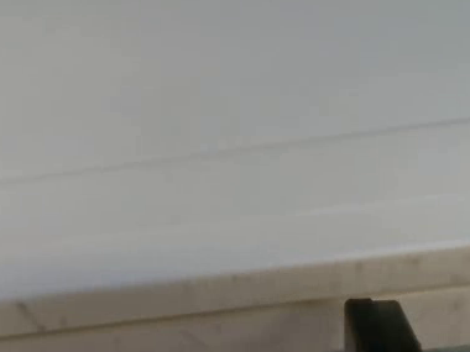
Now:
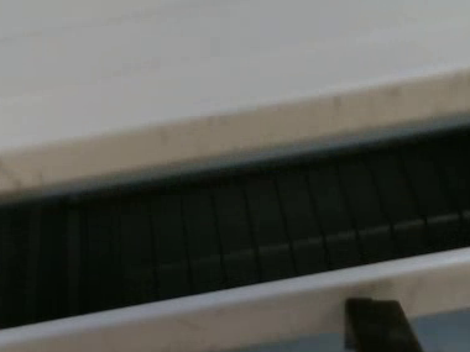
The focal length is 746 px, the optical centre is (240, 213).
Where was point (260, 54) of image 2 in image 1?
[286, 214]
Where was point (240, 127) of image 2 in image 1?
[262, 284]
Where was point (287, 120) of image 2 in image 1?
[309, 280]
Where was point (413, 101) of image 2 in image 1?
[432, 271]
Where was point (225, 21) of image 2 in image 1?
[254, 176]
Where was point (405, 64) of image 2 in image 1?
[425, 236]
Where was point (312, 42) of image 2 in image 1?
[336, 205]
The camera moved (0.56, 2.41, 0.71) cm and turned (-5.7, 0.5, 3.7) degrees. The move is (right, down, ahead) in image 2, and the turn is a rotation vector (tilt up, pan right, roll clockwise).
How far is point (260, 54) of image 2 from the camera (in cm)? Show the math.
Match in image 1: (286, 214)
Lens distortion: small
Without the rotation = (286, 214) rotated by (5.7, -0.5, -3.7) degrees = (277, 137)
Shift in y = 137 − 54 = 83 px
Pixels from centre = 137 − 213 = -76 px
Depth = (focal length × move down − pixels from centre × move ahead) / shift = (746 × 2.41 − (-76) × 0.71) / 83 = (1797.86 − (-53.96)) / 83 = 1851.82 / 83 = 22.3 cm
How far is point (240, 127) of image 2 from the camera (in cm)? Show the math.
Match in image 1: (262, 284)
Lens distortion: small
Without the rotation = (262, 284) rotated by (5.7, -0.5, -3.7) degrees = (258, 208)
Shift in y = 208 − 127 = 81 px
Pixels from centre = 208 − 213 = -5 px
Depth = (focal length × move down − pixels from centre × move ahead) / shift = (746 × 2.41 − (-5) × 0.71) / 81 = (1797.86 − (-3.55)) / 81 = 1801.41 / 81 = 22.2 cm
